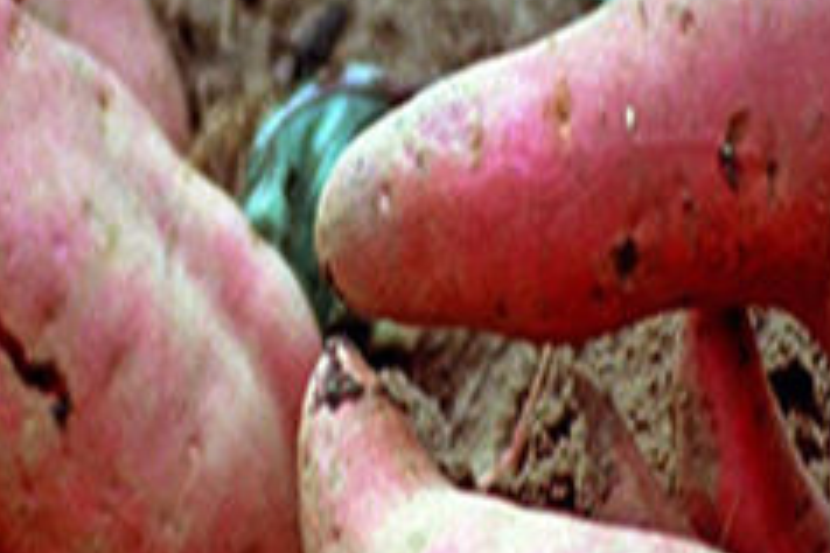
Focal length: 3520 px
Input: What's the length of the vector from the sweet potato at <15, 243> to the green leaf at <309, 169>?
A: 17.8 cm
B: 35.6 cm
C: 4.4 cm
D: 8.9 cm
Output: D
